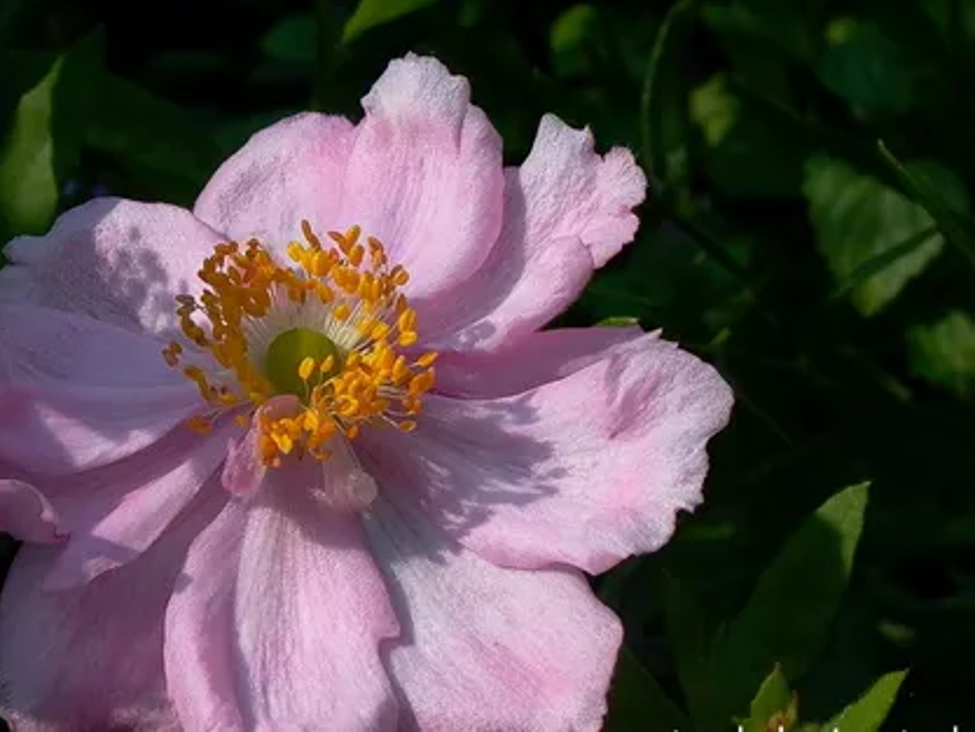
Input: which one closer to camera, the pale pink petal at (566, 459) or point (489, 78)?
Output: pale pink petal at (566, 459)
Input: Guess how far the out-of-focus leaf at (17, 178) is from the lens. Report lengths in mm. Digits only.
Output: 238
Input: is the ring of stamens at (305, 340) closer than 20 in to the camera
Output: Yep.
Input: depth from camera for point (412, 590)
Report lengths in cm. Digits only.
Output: 21.4
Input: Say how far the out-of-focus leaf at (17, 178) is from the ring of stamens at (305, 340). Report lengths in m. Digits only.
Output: 0.030
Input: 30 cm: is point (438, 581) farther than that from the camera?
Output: Nope.
